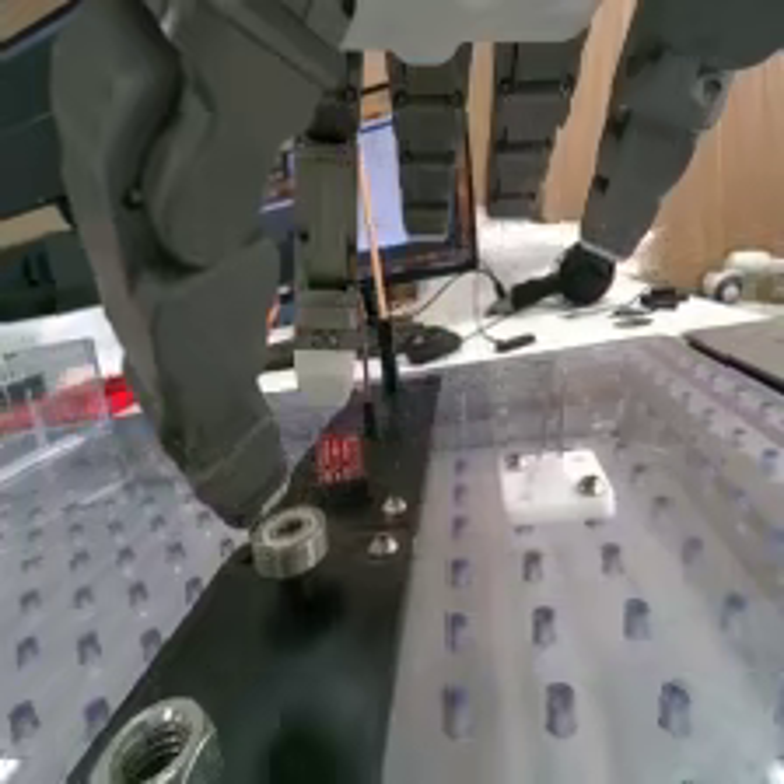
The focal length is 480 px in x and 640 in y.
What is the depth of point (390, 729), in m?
0.110
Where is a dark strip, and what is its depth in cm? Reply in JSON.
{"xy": [369, 614], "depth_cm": 13.6}
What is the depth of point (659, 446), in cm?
21.2
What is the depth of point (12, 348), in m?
1.034
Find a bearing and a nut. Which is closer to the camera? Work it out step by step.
Bearing: at (295, 561), depth ≈ 13.9 cm
Nut: at (159, 747), depth ≈ 8.7 cm
Compare the depths: 8.7 < 13.9
Closer to the camera: nut
